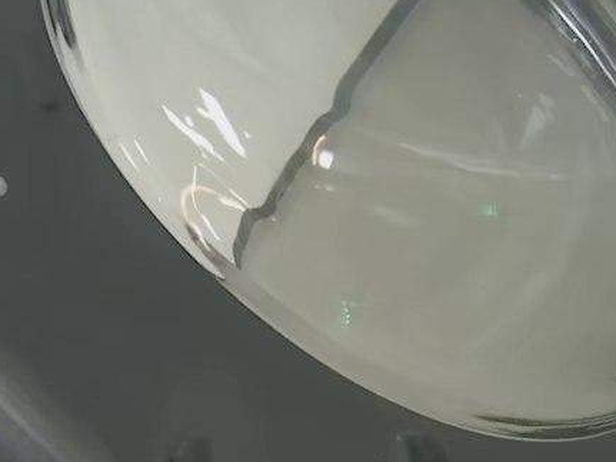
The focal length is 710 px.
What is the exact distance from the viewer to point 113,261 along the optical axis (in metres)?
0.162

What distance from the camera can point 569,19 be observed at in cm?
24.1

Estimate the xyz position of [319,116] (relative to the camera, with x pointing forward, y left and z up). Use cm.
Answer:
(19.7, -0.2, 2.9)

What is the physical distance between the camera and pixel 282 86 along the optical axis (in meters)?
0.196

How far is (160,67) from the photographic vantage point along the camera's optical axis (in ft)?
0.626

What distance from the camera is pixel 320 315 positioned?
0.189m

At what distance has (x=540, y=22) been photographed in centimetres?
23.9

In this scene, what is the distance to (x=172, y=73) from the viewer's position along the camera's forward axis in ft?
0.627

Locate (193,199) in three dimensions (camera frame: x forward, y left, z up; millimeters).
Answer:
(188, 30, 8)

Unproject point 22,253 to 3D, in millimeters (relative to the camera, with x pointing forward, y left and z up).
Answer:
(153, 62, -5)

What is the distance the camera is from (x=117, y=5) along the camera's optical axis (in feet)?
0.648

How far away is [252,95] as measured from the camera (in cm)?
19.3
